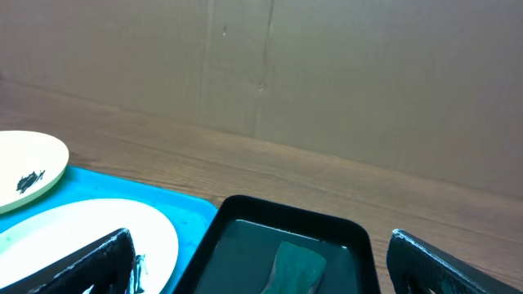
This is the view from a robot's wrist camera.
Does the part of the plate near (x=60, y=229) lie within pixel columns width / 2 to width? no
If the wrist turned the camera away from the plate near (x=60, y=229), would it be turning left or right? right
